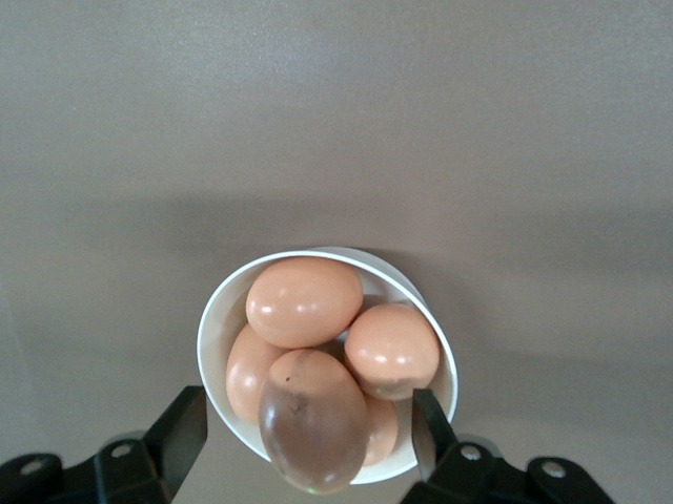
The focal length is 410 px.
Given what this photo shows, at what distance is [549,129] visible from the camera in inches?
6.79

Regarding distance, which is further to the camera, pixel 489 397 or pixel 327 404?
pixel 489 397

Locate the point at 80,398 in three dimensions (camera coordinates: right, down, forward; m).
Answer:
(-0.189, 0.106, 0.294)

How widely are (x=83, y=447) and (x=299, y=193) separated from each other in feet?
0.894

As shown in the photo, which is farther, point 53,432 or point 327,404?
point 53,432

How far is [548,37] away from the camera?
0.533 feet

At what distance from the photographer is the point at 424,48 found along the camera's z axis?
0.174 m

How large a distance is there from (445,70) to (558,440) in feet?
0.645

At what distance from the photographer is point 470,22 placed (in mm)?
167

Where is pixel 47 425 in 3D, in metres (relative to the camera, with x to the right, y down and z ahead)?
(-0.225, 0.133, 0.312)

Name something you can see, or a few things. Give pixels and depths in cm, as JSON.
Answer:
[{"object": "bowl", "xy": [216, 316], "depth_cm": 19.4}, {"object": "top egg", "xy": [313, 421], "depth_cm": 14.9}]

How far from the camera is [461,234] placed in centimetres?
19.4

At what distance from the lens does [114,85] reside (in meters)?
0.213

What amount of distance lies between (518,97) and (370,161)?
6.9 centimetres

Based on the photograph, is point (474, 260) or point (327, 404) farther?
point (474, 260)

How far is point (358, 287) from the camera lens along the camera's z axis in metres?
0.190

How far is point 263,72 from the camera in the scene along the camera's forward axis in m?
0.193

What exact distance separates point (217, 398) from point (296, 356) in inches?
2.29
